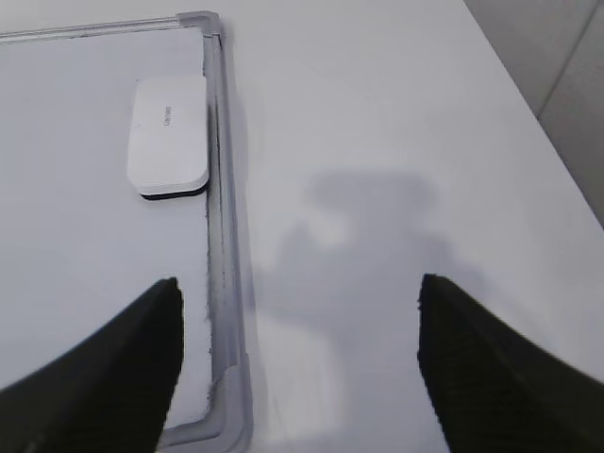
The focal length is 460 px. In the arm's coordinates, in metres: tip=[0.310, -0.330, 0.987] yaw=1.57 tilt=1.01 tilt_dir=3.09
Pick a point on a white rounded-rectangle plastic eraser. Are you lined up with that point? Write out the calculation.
White rounded-rectangle plastic eraser: pixel (168, 129)
Spot straight below the gripper: (272, 426)
Offset right in the picture ≈ -0.088 m
Offset up in the picture ≈ 0.219 m
Picture right, in the arm's axes = (cos(yaw), sin(yaw)) = (cos(1.57), sin(1.57)) = (0.001, 1.000)
Picture up, in the arm's axes = (-sin(yaw), cos(yaw)) = (-1.000, 0.001)
Move = offset right × picture right + offset up × picture up = -0.088 × (0.001, 1.000) + 0.219 × (-1.000, 0.001) = (-0.219, -0.088) m
Goal = tip + move = (0.310, -0.330) + (-0.219, -0.088) = (0.091, -0.418) m
Distance to move = √((-0.219)² + (-0.088)²) = 0.236 m
Lined up (within 0.02 m)? 0.236 ≥ 0.02, so no
